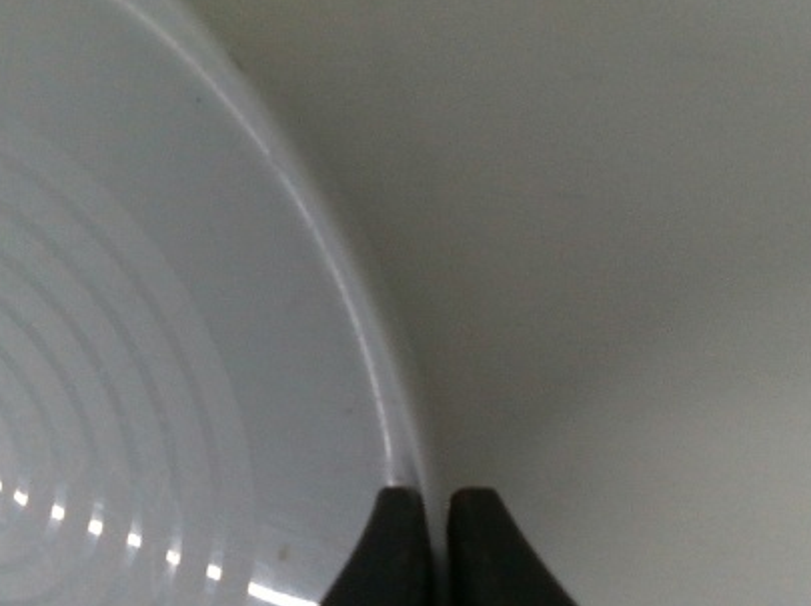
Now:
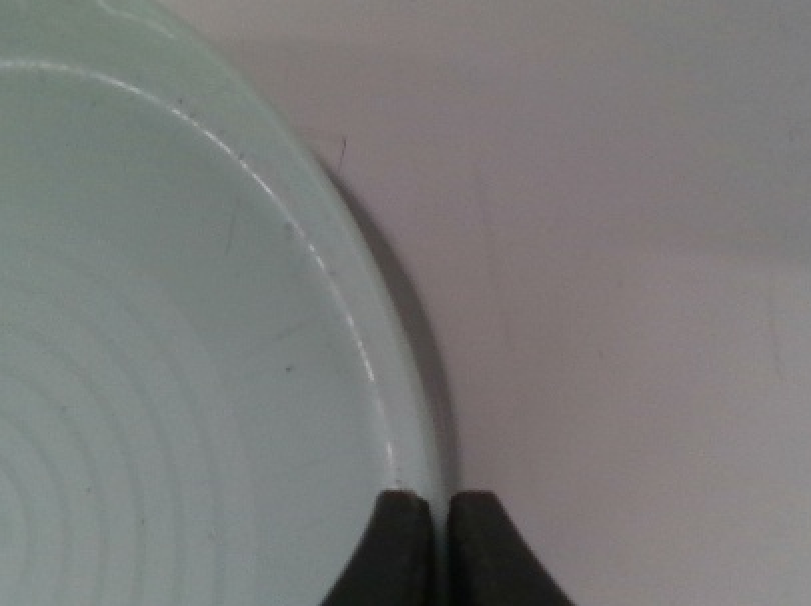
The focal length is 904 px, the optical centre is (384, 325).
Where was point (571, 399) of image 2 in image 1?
[571, 257]
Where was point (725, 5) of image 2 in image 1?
out of view
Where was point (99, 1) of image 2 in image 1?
out of view
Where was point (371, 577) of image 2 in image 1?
on the gripper
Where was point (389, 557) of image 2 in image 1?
on the gripper
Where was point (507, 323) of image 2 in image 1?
[464, 148]
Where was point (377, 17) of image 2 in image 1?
out of view
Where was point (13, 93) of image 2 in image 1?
out of view
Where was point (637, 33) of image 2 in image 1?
out of view
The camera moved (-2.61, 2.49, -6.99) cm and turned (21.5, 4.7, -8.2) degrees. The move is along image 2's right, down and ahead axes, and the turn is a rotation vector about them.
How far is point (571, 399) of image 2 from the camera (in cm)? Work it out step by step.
Match in image 1: (571, 257)
Lens distortion: small
Corrected for the turn = (571, 257) rotated by (-21.5, -4.7, 8.2) degrees = (484, 626)
Disparity in y = 626 − 399 = 227 px
Pixels from centre = 626 − 325 = 301 px
Depth = (focal length × move down − pixels from centre × move ahead) ÷ disparity = (904 × 2.49 − 301 × (-6.99)) ÷ 227 = (2250.96 − (-2103.99)) ÷ 227 = 4354.95 ÷ 227 = 19.2 cm
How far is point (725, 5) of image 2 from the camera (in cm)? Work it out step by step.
Match in image 1: out of view, so can't triangulate
Estimated depth ≈ 19.4 cm
